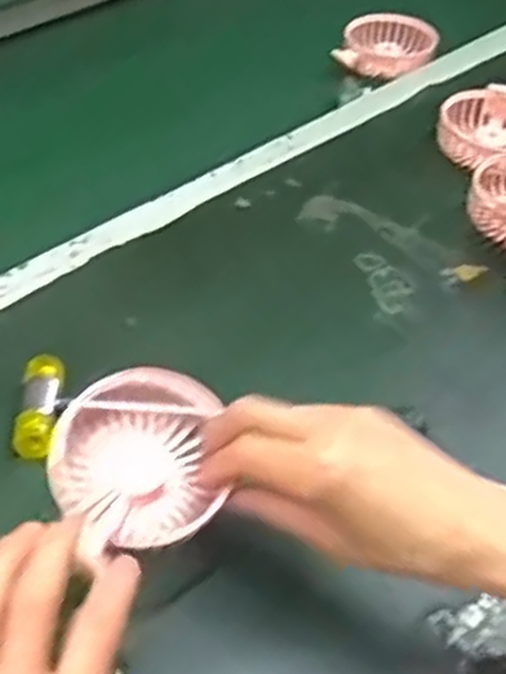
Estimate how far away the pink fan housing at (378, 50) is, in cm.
91.4
